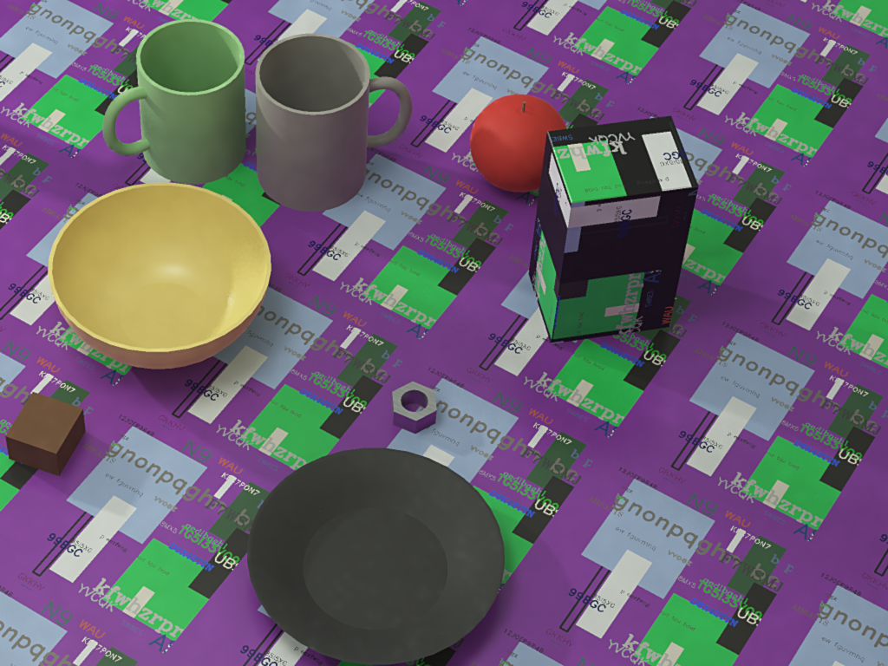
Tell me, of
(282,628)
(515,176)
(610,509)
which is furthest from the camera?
(515,176)

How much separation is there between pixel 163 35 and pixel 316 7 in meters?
0.21

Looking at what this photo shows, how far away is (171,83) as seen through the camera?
6.228 feet

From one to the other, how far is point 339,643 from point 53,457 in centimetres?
25.6

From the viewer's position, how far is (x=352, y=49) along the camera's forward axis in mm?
1829

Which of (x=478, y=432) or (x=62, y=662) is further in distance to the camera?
(x=478, y=432)

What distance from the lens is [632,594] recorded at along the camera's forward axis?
1659mm

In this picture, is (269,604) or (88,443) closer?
(269,604)

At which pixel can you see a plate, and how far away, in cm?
(375, 556), 166.3 cm

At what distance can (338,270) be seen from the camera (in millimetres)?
1832

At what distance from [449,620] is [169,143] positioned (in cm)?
47.4

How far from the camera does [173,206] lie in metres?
1.80

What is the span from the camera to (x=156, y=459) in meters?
1.71

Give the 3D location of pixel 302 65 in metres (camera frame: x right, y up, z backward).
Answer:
(-0.114, 0.214, -1.860)

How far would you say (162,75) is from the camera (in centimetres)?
188.4

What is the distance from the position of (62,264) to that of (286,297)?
0.577ft

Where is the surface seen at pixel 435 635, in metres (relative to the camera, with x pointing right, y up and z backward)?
(-0.006, -0.210, -1.611)

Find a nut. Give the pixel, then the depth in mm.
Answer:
[416, 397], 1749 mm

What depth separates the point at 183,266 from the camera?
1815 millimetres
